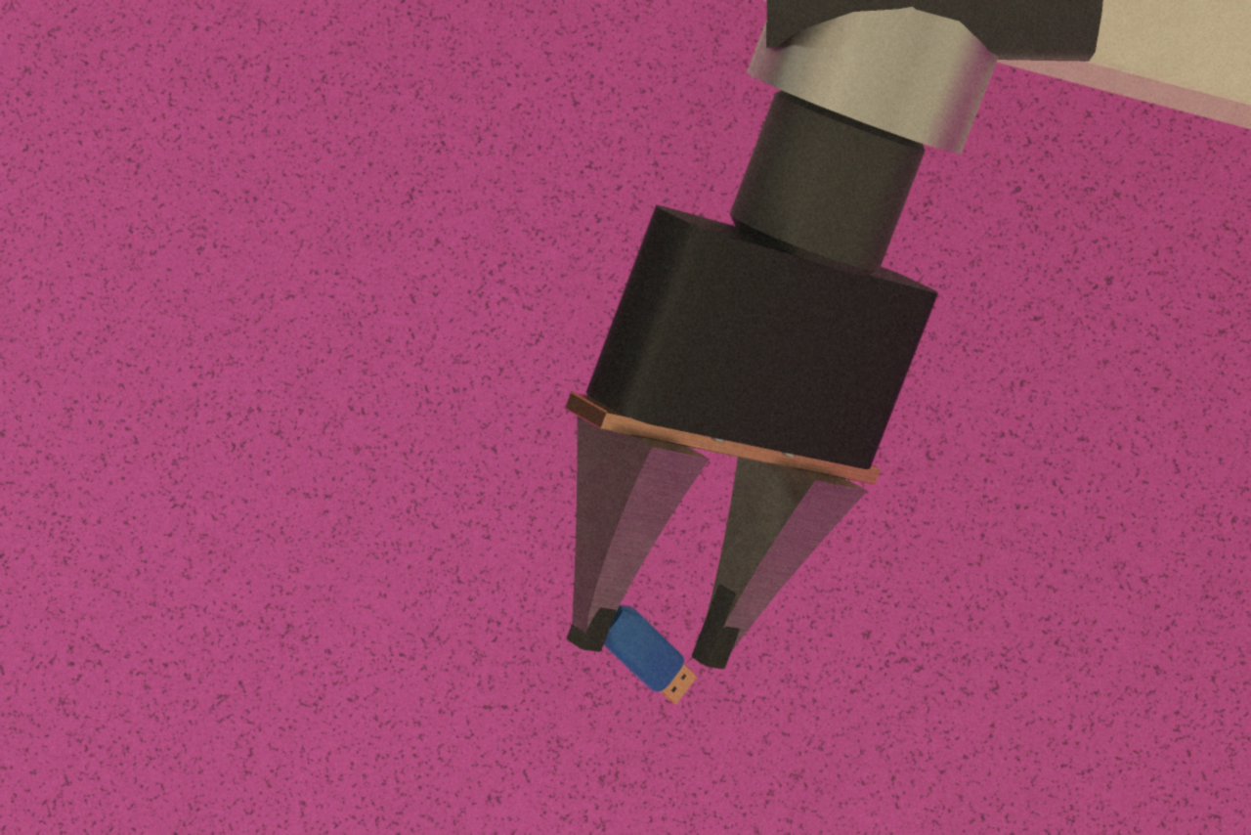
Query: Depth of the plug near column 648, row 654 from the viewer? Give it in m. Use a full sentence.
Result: The camera is separated from the plug near column 648, row 654 by 1.12 metres.
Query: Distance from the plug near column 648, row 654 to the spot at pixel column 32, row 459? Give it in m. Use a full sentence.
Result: The spot at pixel column 32, row 459 and the plug near column 648, row 654 sit about 1.13 metres from each other.
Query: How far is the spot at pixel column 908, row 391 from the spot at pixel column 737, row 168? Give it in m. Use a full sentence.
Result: From the spot at pixel column 908, row 391 to the spot at pixel column 737, row 168 it is 0.19 metres.
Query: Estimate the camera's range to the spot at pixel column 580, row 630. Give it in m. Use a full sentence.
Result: The spot at pixel column 580, row 630 lies at roughly 1.10 metres from the camera.
